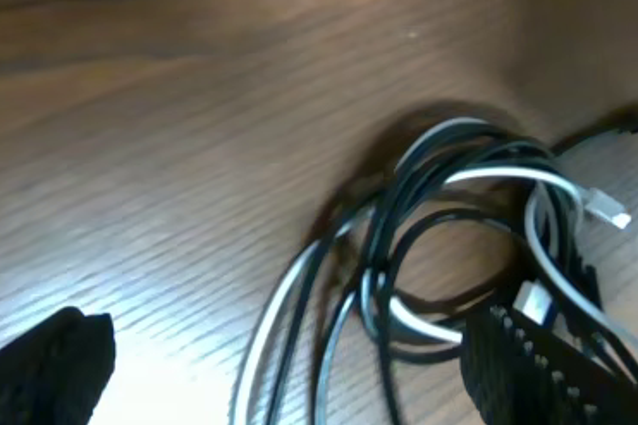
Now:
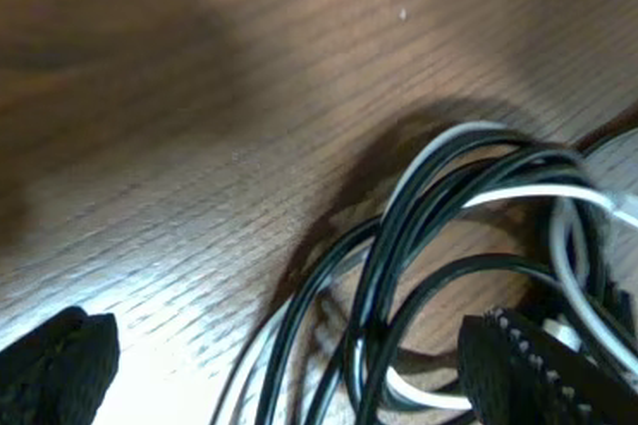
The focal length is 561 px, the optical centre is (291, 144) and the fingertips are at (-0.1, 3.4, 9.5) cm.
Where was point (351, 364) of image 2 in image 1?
[360, 288]
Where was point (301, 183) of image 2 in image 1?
[330, 154]
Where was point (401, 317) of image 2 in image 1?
[398, 253]
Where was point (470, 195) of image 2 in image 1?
[456, 170]
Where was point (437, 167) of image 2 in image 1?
[431, 149]
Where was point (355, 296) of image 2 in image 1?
[364, 241]
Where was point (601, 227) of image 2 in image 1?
[570, 213]
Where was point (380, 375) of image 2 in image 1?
[386, 300]
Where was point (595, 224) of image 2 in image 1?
[566, 209]
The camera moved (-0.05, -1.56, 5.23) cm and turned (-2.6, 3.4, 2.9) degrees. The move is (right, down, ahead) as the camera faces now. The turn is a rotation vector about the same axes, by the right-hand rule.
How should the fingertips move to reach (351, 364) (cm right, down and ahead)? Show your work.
Match in image 1: (360, 288)
Lens distortion: small
Corrected for the turn = (360, 288) rotated by (2.6, -3.4, -2.9) degrees = (332, 258)
Shift in y = 258 - 364 = -106 px
Pixels from centre = 258 - 144 = 114 px
Depth = (focal length * move down - pixels from centre * move ahead) / shift = (561 * (-1.56) - 114 * 5.23) / (-106) = (-875.16 - 596.22) / (-106) = -1471.38 / (-106) = 13.9 cm
Right of the camera = (x - centre x) * depth / focal length = (351 - 291) * 13.9 / 561 = 1.5 cm
Down from the camera = (y - centre y) * depth / focal length = (364 - 144) * 13.9 / 561 = 5.5 cm
From the fingertips = (right, down, depth) - fingertips = (1.5, 5.5, 13.9) - (-0.1, 3.4, 9.5) = (1.6, 2.1, 4.4) cm
If I closed now, would that point be between the fingertips? no
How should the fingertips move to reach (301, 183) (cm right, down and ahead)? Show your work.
Match in image 1: (330, 154)
Lens distortion: small
Corrected for the turn = (330, 154) rotated by (2.6, -3.4, -2.9) degrees = (296, 127)
Shift in y = 127 - 183 = -56 px
Pixels from centre = 127 - 144 = -17 px
Depth = (focal length * move down - pixels from centre * move ahead) / shift = (561 * (-1.56) - (-17) * 5.23) / (-56) = (-875.16 - (-88.91)) / (-56) = -786.25 / (-56) = 14.0 cm
Right of the camera = (x - centre x) * depth / focal length = (301 - 291) * 14.0 / 561 = 0.2 cm
Down from the camera = (y - centre y) * depth / focal length = (183 - 144) * 14.0 / 561 = 1.0 cm
From the fingertips = (right, down, depth) - fingertips = (0.2, 1.0, 14.0) - (-0.1, 3.4, 9.5) = (0.3, -2.4, 4.5) cm
If I closed now, would that point be between the fingertips? no
